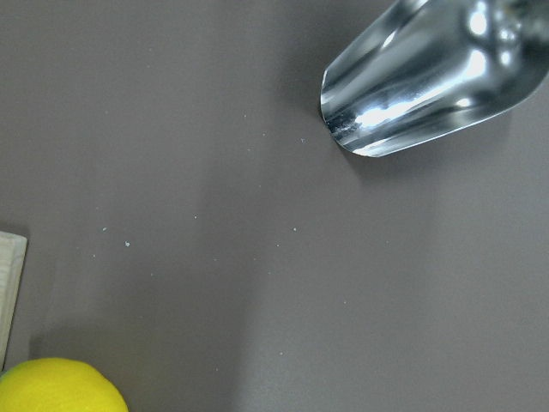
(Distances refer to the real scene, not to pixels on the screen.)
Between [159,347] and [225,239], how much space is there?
90mm

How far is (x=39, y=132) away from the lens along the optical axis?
287 millimetres

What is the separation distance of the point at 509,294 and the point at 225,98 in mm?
245

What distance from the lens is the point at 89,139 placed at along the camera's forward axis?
0.941 ft

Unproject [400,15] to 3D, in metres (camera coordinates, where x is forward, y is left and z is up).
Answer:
(0.260, -0.082, 0.124)

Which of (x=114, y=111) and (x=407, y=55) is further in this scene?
(x=114, y=111)

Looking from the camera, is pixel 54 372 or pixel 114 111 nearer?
pixel 54 372

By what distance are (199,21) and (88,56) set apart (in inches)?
3.32

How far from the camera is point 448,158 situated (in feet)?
0.925

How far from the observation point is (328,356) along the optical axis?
28.0 cm

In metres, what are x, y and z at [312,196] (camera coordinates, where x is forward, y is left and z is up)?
(0.283, -0.026, 0.006)

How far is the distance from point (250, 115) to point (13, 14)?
0.190 metres

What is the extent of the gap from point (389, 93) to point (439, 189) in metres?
0.076

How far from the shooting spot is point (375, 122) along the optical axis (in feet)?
0.886

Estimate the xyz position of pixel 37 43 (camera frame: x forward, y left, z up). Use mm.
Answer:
(289, 174, 118)

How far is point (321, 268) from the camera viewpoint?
11.08 inches

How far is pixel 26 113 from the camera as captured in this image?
0.288 metres

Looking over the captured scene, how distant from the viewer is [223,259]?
283mm

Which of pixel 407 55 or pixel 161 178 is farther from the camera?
pixel 161 178

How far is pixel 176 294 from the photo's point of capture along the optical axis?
0.283 metres

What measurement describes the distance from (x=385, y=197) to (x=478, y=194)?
0.215 feet
